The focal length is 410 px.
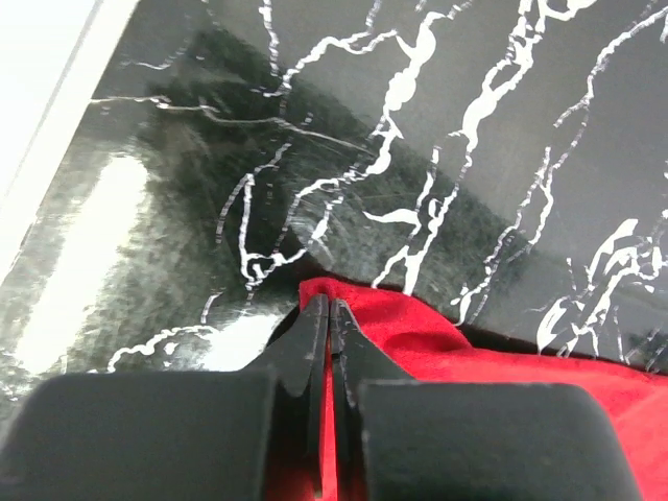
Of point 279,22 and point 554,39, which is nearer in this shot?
point 279,22

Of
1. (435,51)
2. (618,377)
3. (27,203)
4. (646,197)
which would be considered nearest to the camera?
(27,203)

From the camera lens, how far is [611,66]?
16.6 cm

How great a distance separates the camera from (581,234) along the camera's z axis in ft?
0.625

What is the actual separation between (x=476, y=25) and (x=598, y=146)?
0.081m

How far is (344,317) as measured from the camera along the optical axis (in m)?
0.118

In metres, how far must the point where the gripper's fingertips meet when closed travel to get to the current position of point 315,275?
0.015

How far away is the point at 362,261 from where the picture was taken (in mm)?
161

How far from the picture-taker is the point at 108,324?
0.140m

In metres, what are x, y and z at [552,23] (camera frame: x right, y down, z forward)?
(0.082, -0.088, 0.153)

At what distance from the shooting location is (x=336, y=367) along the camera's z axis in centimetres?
8.4

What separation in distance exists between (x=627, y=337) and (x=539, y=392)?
9.59 inches

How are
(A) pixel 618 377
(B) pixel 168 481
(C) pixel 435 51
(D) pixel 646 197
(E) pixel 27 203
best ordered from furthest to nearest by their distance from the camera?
(A) pixel 618 377
(D) pixel 646 197
(C) pixel 435 51
(E) pixel 27 203
(B) pixel 168 481

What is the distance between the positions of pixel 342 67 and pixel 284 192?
0.047m

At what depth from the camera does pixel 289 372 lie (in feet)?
0.259

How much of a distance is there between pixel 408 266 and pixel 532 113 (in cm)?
7.9

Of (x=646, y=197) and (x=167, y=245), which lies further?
(x=646, y=197)

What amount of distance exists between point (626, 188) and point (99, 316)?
0.230m

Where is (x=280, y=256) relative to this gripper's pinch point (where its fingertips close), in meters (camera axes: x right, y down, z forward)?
(-0.019, -0.019, 0.001)

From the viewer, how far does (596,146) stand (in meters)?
0.177

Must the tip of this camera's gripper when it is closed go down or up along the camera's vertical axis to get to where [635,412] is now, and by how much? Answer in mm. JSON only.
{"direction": "down", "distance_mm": 75}

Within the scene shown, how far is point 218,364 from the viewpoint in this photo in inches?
6.19

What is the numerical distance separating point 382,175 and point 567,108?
0.279ft

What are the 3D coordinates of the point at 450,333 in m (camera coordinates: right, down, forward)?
(0.050, 0.034, 0.176)

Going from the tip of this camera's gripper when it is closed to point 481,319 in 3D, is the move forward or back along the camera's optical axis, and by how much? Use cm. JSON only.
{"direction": "forward", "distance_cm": 4.0}

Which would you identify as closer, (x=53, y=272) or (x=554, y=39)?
(x=53, y=272)

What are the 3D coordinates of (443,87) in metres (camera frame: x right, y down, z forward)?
(0.039, -0.061, 0.148)
